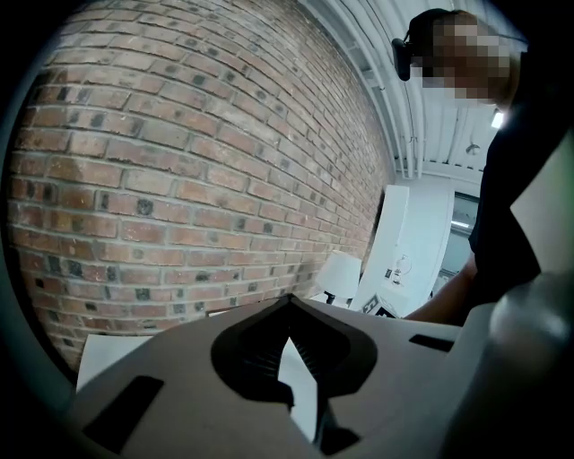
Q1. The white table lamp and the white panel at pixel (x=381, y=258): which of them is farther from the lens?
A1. the white panel

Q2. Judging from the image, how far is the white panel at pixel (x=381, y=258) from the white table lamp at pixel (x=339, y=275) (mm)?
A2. 1155 millimeters

